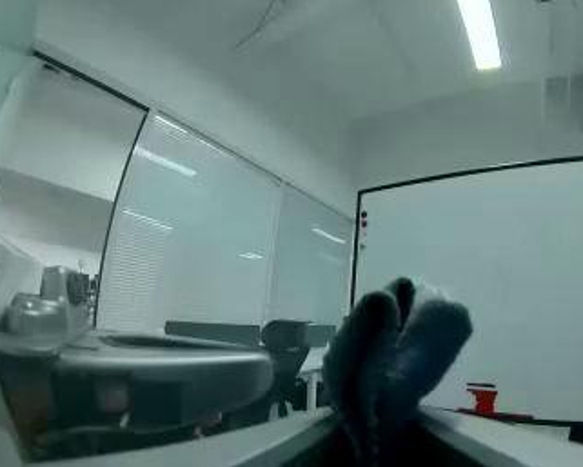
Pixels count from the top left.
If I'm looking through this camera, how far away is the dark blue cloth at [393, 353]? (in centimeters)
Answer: 8.2 centimeters.
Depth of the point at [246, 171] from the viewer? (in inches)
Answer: 97.6 inches.
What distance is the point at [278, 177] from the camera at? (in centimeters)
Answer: 271.1 centimeters.
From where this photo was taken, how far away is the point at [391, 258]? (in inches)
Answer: 39.9 inches.
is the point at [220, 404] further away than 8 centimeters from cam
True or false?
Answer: True.
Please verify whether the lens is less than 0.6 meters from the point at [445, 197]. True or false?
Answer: False.
